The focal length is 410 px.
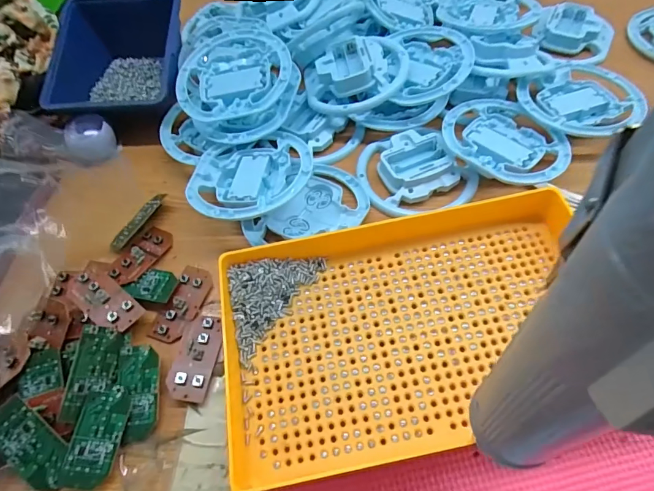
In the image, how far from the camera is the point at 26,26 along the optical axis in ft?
1.390

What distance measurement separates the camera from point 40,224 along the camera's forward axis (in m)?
0.368

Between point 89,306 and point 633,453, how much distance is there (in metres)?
0.363

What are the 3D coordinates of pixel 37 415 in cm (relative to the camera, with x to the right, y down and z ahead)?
(-18.4, 10.8, 26.3)

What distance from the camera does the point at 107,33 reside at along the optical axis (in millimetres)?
453

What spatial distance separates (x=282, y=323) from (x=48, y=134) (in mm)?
331

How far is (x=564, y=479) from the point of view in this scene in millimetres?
234

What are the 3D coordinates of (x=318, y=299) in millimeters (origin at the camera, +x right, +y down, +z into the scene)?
(-6, 38, 294)

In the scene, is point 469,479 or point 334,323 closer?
point 469,479

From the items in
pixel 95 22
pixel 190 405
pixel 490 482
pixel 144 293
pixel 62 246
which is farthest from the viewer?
pixel 95 22

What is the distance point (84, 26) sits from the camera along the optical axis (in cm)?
43.6

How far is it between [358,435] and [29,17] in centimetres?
50.4

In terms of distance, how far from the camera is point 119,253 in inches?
13.39

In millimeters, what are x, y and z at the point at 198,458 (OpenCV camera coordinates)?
(-81, 134, 260)

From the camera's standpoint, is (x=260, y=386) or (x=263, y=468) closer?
(x=263, y=468)

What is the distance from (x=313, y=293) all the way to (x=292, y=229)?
0.067 m

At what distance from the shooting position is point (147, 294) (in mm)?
313

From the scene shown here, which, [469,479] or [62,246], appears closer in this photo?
[469,479]

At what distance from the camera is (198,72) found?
1.262 feet

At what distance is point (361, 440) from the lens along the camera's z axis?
24.2 cm

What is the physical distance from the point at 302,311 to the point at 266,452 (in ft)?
0.296

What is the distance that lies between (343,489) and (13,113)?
43.3 cm

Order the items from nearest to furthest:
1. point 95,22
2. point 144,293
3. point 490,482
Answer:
point 490,482, point 144,293, point 95,22
